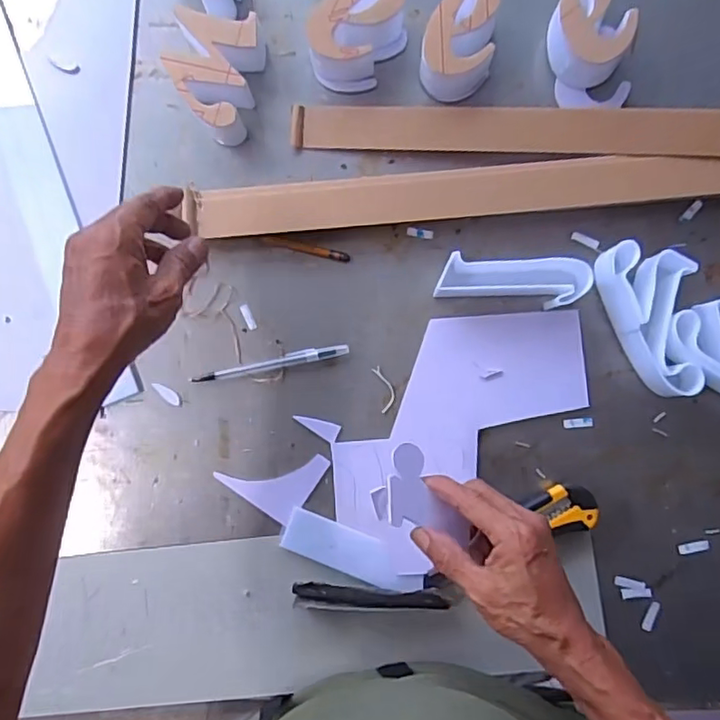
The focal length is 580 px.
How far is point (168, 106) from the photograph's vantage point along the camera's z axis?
1.837 feet

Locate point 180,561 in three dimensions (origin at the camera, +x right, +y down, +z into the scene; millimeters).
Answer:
(-167, 186, 531)

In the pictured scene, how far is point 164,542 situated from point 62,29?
0.519 meters

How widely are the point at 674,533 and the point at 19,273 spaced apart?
0.660 m

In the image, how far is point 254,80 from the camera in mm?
563

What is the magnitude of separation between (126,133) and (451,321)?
1.212 ft

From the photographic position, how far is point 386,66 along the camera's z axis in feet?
1.824

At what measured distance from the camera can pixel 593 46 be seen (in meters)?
0.500

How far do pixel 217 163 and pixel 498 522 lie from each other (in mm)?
418

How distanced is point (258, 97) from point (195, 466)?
1.210 ft

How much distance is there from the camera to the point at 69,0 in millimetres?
566

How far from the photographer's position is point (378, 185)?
1.736ft

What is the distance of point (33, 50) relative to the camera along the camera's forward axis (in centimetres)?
56.4

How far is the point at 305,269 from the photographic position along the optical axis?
1.793 ft

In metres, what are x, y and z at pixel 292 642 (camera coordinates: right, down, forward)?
(-0.061, 0.254, 0.521)

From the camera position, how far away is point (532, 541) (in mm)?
394

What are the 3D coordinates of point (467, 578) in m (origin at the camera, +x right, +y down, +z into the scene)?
(0.074, 0.151, 0.404)

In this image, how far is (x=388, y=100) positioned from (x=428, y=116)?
0.049 metres
